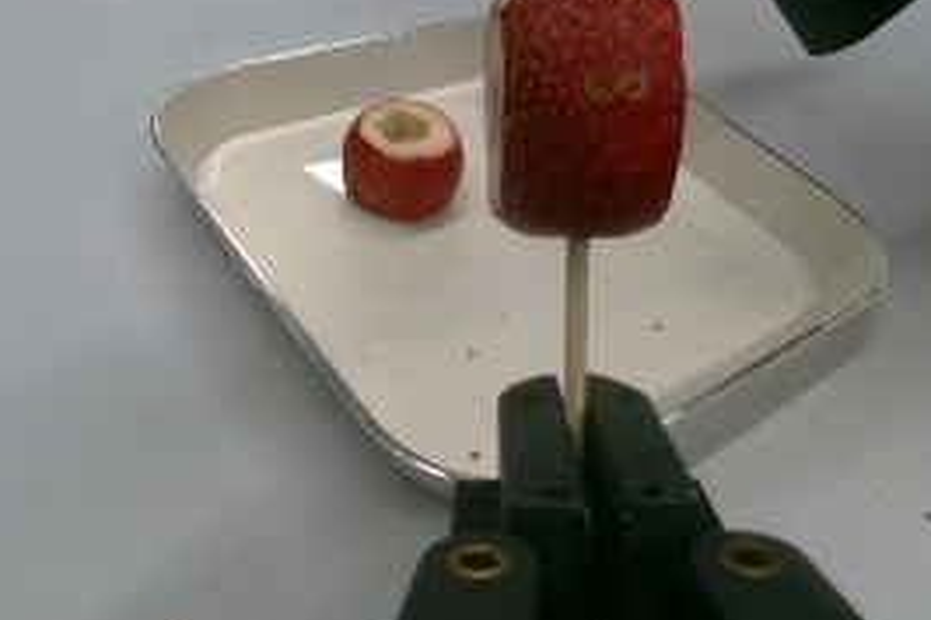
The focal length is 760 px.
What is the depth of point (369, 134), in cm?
18.5
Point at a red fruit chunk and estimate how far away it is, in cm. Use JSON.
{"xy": [400, 145], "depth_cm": 18.6}
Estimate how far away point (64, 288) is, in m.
0.170
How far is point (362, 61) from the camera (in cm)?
22.4
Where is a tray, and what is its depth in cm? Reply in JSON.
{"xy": [418, 302], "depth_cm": 18.0}
